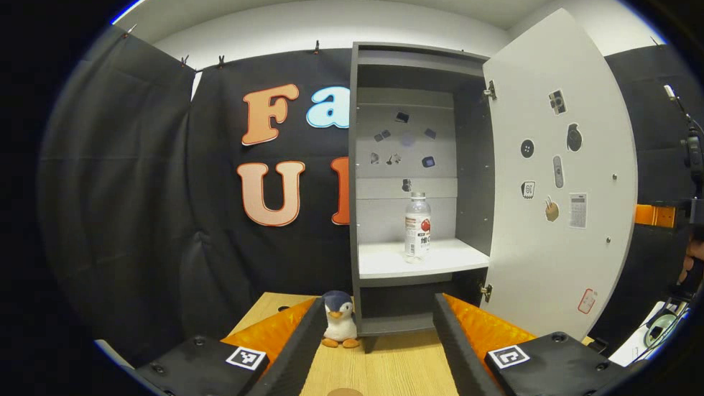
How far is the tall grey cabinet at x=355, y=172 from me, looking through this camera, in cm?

47.7 cm

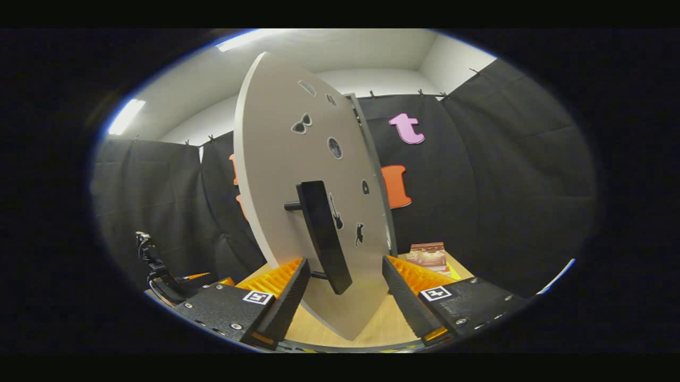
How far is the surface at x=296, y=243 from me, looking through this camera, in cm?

14.5 cm

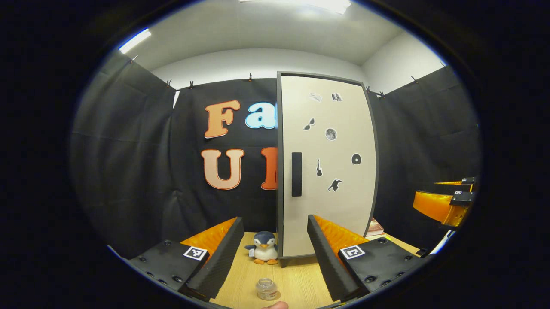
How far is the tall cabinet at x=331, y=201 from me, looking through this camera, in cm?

40.5 cm

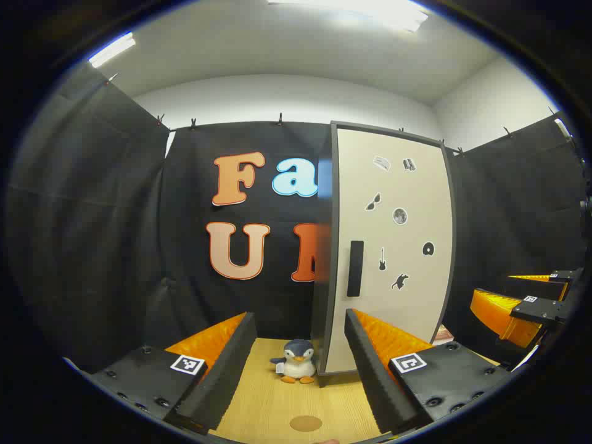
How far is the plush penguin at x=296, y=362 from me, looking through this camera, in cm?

48.3 cm

